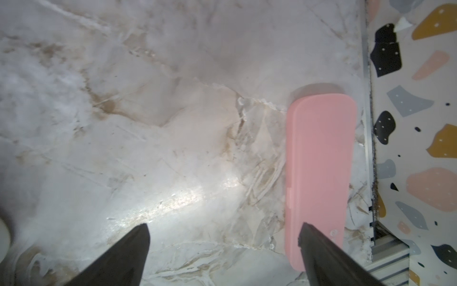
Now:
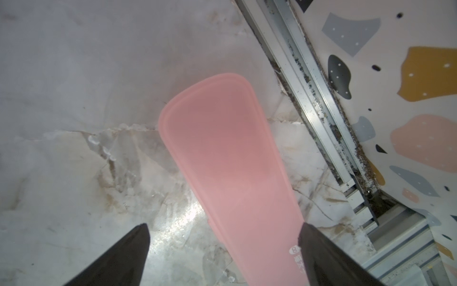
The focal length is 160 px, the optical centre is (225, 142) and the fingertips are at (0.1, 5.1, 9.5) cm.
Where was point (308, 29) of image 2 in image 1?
[375, 89]
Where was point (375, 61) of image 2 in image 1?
[419, 125]
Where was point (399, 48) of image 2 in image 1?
[439, 122]
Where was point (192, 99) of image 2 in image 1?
[322, 102]
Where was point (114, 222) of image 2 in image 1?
[219, 166]
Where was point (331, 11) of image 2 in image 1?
[400, 84]
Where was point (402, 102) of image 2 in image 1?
[427, 156]
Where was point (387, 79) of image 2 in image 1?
[422, 138]
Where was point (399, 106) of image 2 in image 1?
[423, 158]
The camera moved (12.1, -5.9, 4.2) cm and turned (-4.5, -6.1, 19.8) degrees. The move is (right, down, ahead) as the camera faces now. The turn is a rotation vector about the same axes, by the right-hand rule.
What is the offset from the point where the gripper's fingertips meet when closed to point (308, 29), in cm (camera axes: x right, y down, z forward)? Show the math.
In image 1: (375, 89)
Lens distortion: small
Without the rotation = (375, 89) rotated by (4.5, 6.1, -19.8) degrees = (384, 9)
Disparity in x = 384 - 308 = 76 px
Pixels from centre = 384 - 225 = 159 px
Depth = (focal length * move right - pixels from centre * move ahead) / disparity = (160 * 12.1 - 159 * 4.2) / 76 = (1936 - 667.8) / 76 = 1268.2 / 76 = 16.7 cm
Right of the camera ~ 8.7 cm
Down from the camera ~ -10.9 cm
Offset = (right, down, depth) - fingertips = (8.7, -10.9, 16.7) - (0.1, 5.1, 9.5) = (8.6, -16.0, 7.2) cm
If I closed now, would that point be between the fingertips? no
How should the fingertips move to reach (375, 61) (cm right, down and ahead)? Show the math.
In image 1: (419, 125)
Lens distortion: small
Without the rotation = (419, 125) rotated by (4.5, 6.1, -19.8) degrees = (451, 28)
Disparity in x = 451 - 375 = 76 px
Pixels from centre = 451 - 225 = 226 px
Depth = (focal length * move right - pixels from centre * move ahead) / disparity = (160 * 12.1 - 226 * 4.2) / 76 = (1936 - 949.2) / 76 = 986.8 / 76 = 13.0 cm
Right of the camera ~ 12.2 cm
Down from the camera ~ -6.1 cm
Offset = (right, down, depth) - fingertips = (12.2, -6.1, 13.0) - (0.1, 5.1, 9.5) = (12.1, -11.2, 3.5) cm
If I closed now, would that point be between the fingertips? no
